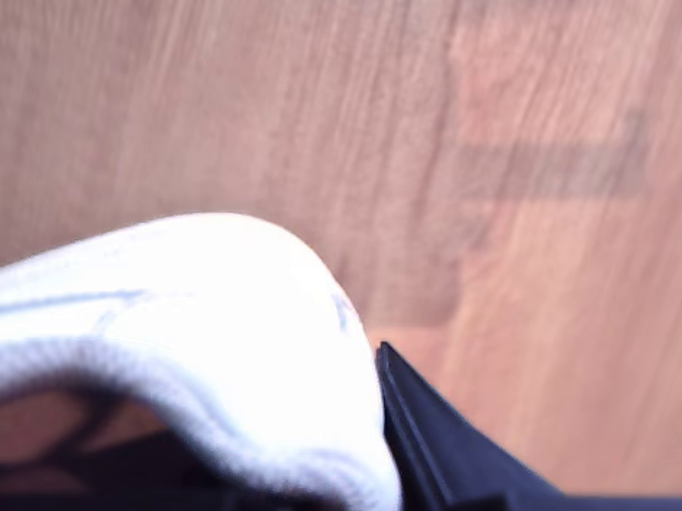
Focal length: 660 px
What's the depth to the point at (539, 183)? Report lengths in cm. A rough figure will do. about 17 cm
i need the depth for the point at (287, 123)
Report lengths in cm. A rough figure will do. about 17 cm
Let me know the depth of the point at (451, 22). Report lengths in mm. about 162 mm
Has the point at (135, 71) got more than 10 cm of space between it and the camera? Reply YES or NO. YES
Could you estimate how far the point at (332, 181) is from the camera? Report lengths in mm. about 168 mm
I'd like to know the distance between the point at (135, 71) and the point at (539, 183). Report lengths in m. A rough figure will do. about 0.11 m
